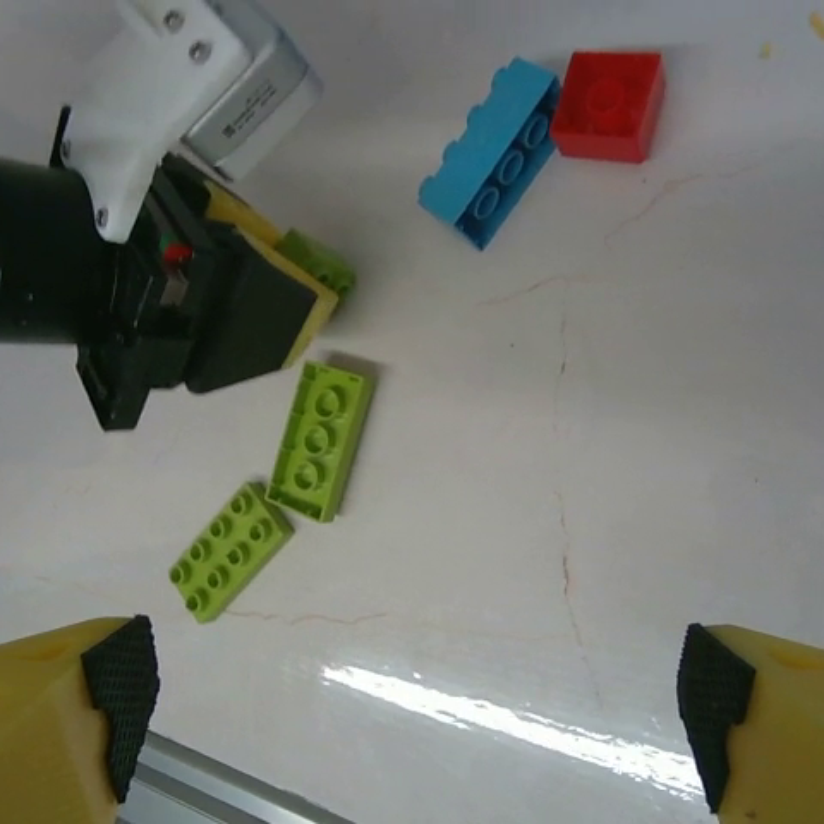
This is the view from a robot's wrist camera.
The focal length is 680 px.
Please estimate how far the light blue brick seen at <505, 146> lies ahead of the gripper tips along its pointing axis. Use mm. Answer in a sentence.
Counting only the direction the gripper points, the light blue brick seen at <505, 146> is ahead of the jaw tips by 190 mm.
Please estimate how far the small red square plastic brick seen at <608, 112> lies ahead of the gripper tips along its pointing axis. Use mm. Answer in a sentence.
Counting only the direction the gripper points, the small red square plastic brick seen at <608, 112> is ahead of the jaw tips by 189 mm.
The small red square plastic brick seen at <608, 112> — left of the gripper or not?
no
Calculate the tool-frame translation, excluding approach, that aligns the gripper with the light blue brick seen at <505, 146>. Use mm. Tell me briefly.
You'd move 31 mm to the right and 49 mm up.
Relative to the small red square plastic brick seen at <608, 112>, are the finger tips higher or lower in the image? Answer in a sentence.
The finger tips are lower in the image.
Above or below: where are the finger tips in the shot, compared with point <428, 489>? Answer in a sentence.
The finger tips appear below point <428, 489> in the shot.
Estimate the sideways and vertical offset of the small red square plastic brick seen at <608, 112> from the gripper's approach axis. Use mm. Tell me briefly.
You'd move 67 mm to the right and 60 mm up.
